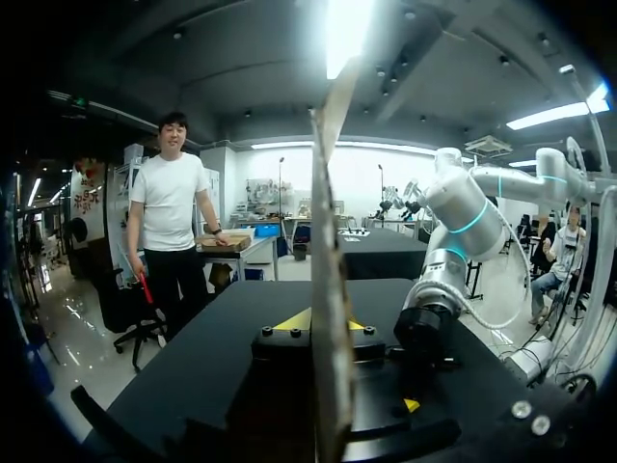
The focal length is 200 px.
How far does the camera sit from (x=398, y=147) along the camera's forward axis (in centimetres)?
435.5

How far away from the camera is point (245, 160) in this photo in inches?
184.63

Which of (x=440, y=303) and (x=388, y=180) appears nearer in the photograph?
(x=440, y=303)

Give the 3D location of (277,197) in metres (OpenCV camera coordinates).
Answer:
(-0.970, -1.002, 4.811)

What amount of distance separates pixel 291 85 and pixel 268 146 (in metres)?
1.901

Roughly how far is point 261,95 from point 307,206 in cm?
274.0

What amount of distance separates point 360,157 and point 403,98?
6.789ft

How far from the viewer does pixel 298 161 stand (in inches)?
185.07

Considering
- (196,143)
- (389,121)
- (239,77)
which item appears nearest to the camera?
(239,77)

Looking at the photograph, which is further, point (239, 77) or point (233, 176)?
point (233, 176)

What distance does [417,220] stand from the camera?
4007 mm

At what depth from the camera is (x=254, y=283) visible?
2.396ft

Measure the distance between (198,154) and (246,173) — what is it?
1.364 metres

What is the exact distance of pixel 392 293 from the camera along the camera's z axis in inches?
24.37

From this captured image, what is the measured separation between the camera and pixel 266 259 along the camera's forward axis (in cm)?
369.9

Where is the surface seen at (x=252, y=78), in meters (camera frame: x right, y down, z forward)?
(-1.110, -2.730, 2.542)

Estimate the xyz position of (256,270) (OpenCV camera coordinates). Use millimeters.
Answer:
(-666, 355, 2168)

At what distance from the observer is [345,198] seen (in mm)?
4745

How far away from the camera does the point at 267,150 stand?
4679mm

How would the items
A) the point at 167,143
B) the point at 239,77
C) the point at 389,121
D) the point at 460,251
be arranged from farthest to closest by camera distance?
the point at 389,121
the point at 239,77
the point at 167,143
the point at 460,251

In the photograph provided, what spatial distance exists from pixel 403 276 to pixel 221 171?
4368mm

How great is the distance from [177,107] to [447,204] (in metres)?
4.182

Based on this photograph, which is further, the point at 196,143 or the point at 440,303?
the point at 196,143
